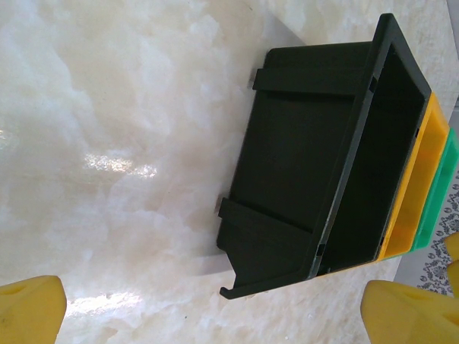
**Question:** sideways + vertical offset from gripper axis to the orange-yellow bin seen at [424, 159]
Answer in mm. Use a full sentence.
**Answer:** It's 226 millimetres right and 43 millimetres down in the gripper's frame.

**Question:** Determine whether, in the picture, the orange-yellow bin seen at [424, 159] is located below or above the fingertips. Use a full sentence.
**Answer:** The orange-yellow bin seen at [424, 159] appears above the fingertips in the picture.

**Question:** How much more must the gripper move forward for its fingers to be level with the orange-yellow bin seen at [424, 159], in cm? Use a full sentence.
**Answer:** The approach-axis offset between the TCP and the orange-yellow bin seen at [424, 159] is 22.9 centimetres.

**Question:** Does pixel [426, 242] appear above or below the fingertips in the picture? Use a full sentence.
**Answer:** Pixel [426, 242] appears above the fingertips in the picture.

